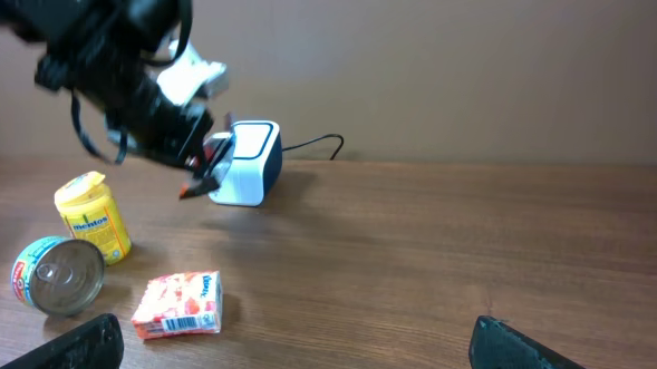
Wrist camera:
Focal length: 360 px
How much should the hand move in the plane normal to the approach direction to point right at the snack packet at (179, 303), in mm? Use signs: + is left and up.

[103, -141]

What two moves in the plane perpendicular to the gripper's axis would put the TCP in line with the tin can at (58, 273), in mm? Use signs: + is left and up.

[225, -132]

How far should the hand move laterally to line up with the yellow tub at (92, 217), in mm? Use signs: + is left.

221

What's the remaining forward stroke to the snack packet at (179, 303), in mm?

175

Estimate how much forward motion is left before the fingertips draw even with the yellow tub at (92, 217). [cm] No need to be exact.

27

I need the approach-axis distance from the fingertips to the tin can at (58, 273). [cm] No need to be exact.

20

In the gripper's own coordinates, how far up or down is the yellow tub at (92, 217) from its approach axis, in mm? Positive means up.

-107

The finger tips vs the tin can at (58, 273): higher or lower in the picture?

lower

